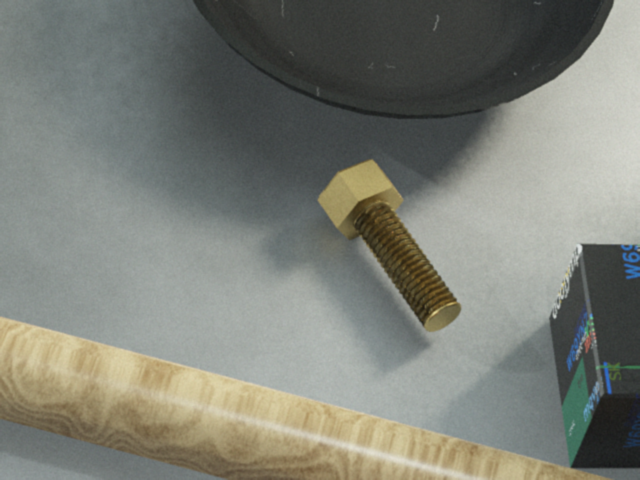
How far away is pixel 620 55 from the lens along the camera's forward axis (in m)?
0.697

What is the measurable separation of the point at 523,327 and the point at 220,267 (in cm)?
8.4

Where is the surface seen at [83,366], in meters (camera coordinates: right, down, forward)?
(-0.059, 0.031, 0.582)

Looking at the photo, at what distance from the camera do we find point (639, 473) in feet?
2.015

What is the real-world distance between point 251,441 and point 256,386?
0.017 meters

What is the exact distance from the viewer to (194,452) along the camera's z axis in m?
0.581

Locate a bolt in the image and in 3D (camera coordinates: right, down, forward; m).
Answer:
(389, 240), at (0.019, 0.000, 0.629)

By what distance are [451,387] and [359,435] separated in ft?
0.163

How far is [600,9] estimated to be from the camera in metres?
0.666

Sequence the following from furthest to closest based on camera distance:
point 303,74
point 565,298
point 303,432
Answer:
point 303,74 > point 565,298 > point 303,432

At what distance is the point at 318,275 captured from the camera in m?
0.638

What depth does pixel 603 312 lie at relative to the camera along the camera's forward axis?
59.6cm

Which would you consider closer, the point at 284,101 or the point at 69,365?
the point at 69,365

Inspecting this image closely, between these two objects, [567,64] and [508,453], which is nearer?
[508,453]

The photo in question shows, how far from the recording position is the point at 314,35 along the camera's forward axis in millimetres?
681

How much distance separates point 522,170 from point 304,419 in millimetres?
124

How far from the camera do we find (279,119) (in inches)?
26.25

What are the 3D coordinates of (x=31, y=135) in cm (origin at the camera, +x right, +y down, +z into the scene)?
(-8.0, -2.9, 65.3)
